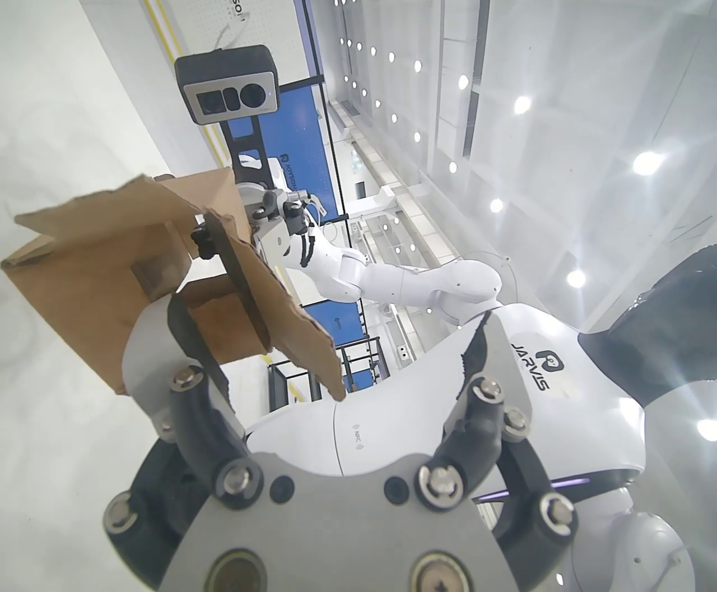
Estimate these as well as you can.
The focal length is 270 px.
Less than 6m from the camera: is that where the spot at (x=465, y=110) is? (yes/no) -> yes
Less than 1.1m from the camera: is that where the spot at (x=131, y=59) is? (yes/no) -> no
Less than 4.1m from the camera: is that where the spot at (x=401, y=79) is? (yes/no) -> no
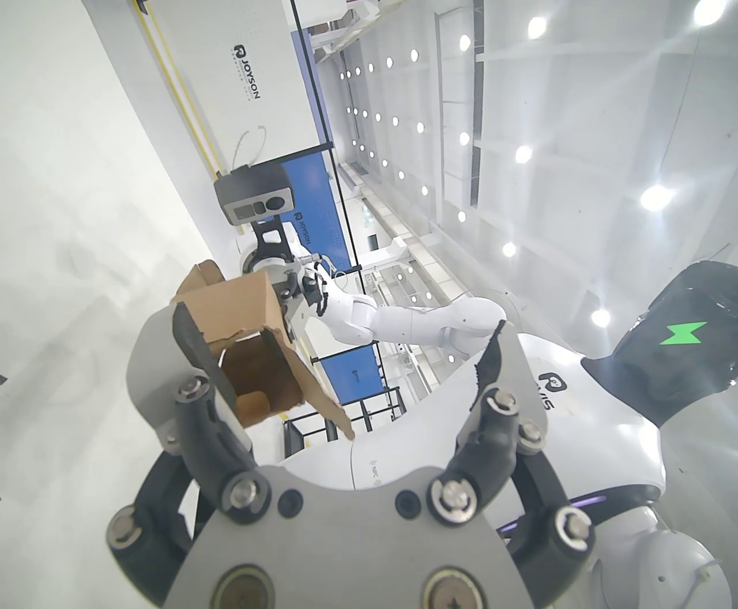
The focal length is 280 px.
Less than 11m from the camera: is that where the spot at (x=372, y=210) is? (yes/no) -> yes
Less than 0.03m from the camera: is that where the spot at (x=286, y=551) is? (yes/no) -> no
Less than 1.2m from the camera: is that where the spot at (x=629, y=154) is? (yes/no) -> no
